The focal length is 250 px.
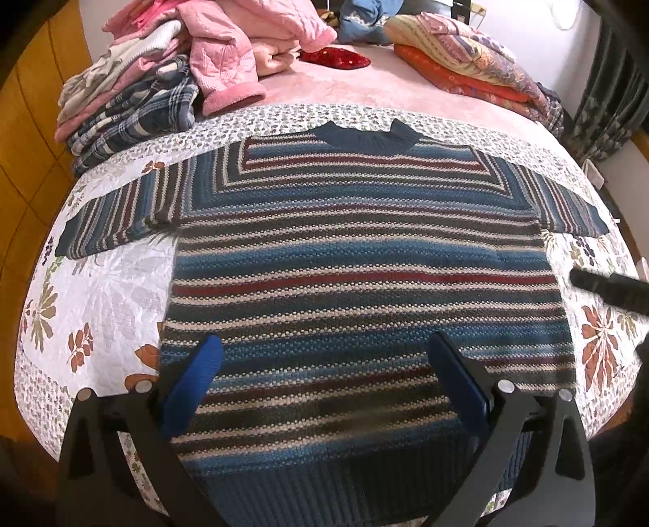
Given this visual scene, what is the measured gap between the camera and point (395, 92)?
538 millimetres

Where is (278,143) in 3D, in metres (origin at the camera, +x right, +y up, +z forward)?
(-0.077, 0.201, 0.368)

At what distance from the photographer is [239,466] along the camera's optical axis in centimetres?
16.0

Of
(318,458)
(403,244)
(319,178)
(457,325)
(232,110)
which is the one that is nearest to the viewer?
(318,458)

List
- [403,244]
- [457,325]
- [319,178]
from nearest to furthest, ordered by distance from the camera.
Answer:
[457,325], [403,244], [319,178]

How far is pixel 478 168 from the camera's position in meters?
0.35

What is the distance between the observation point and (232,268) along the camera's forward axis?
25.7 centimetres

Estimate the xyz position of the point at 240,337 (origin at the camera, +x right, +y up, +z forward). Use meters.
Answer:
(-0.082, -0.067, 0.223)

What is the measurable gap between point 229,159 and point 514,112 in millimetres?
952

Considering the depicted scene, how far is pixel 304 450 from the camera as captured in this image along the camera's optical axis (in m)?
0.17

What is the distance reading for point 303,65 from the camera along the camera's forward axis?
65.5 centimetres

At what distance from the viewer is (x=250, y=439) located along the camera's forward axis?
0.17 m

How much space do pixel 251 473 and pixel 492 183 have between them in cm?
50.6

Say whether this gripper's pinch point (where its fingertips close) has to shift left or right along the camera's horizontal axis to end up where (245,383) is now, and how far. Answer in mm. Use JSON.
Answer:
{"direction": "left", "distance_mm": 73}

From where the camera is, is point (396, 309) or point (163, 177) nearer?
point (396, 309)

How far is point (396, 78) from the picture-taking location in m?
0.61

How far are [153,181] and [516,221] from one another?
0.60 m

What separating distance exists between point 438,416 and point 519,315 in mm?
160

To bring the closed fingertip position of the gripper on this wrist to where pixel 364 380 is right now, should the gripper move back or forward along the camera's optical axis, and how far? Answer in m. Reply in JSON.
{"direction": "forward", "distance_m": 0.076}

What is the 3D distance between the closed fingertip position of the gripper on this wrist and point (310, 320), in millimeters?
106

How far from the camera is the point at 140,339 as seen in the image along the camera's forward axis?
21.9 centimetres

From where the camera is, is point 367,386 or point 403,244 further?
point 403,244

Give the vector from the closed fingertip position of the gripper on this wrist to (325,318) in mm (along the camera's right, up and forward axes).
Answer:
(0, -15, 105)

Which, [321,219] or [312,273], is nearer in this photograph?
[312,273]

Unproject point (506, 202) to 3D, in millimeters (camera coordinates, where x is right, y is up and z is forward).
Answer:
(289, 103, 314)

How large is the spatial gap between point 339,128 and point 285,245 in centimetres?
25.9

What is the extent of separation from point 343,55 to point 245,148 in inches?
24.88
